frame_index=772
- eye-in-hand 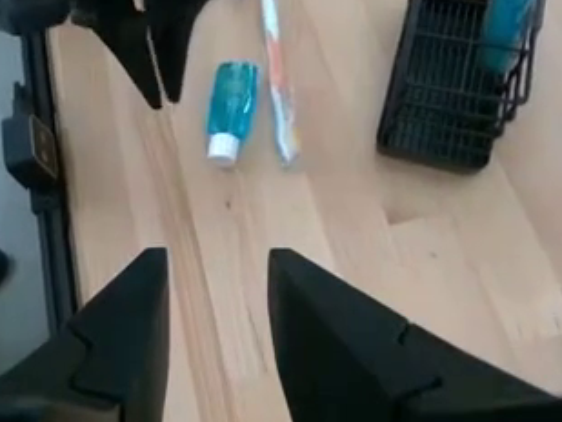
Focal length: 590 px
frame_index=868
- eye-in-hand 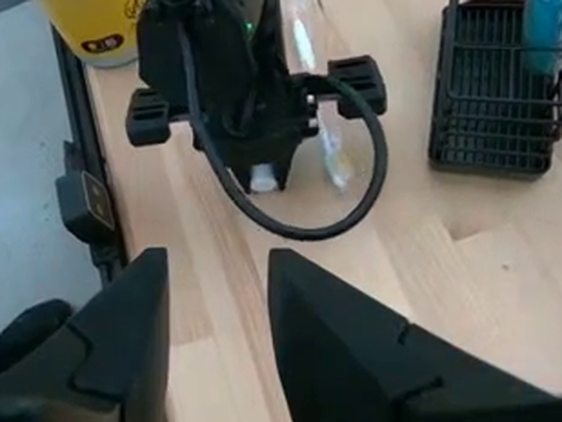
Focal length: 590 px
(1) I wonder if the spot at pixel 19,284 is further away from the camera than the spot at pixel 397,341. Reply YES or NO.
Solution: YES.
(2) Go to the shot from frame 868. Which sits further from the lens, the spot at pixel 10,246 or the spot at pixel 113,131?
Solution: The spot at pixel 10,246.
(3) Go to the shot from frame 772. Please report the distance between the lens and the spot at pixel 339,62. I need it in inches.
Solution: About 20.1 inches.
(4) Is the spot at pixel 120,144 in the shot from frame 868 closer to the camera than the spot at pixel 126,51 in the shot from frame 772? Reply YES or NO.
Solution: NO.
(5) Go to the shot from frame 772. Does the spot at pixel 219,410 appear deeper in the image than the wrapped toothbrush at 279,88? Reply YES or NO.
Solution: NO.
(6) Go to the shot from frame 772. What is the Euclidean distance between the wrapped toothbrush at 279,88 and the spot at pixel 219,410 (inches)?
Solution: About 10.2 inches.
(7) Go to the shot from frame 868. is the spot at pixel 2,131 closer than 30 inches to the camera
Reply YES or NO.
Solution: NO.
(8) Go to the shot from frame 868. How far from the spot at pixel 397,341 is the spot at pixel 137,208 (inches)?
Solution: About 17.5 inches.
